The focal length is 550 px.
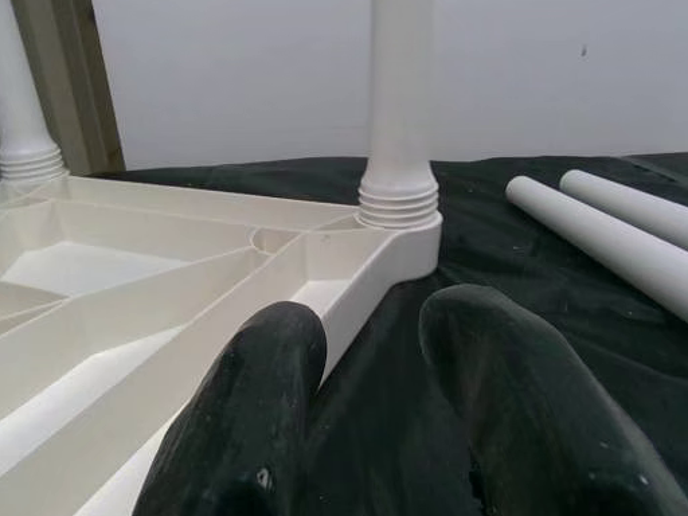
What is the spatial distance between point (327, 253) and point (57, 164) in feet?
0.83

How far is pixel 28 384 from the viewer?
0.22 metres

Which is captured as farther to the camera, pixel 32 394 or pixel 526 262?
pixel 526 262

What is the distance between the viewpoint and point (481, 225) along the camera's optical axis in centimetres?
39.6

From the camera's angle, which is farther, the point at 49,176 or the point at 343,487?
the point at 49,176

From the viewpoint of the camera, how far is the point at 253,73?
1.967ft

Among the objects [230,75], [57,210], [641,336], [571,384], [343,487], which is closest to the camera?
[571,384]

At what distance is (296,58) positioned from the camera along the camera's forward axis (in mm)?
592

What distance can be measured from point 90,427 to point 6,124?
334 millimetres

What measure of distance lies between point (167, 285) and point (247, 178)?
0.836 ft

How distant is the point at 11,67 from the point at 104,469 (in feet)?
1.17

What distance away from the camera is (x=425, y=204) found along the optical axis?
0.970ft

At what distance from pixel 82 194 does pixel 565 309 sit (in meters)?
0.33

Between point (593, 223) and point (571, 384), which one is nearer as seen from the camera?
point (571, 384)

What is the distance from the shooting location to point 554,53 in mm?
599

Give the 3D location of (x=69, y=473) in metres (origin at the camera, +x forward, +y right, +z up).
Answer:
(0.163, -0.084, -0.066)

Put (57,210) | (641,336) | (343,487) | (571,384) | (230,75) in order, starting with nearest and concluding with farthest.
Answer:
(571,384)
(343,487)
(641,336)
(57,210)
(230,75)

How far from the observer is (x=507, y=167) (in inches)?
20.93

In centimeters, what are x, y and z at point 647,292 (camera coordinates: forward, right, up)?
(29.2, 16.1, -1.8)

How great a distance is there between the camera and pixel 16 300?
0.849 ft

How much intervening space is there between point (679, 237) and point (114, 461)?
13.19 inches

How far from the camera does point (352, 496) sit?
17.4 cm

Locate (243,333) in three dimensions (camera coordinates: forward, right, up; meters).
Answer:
(0.081, -0.015, -0.011)
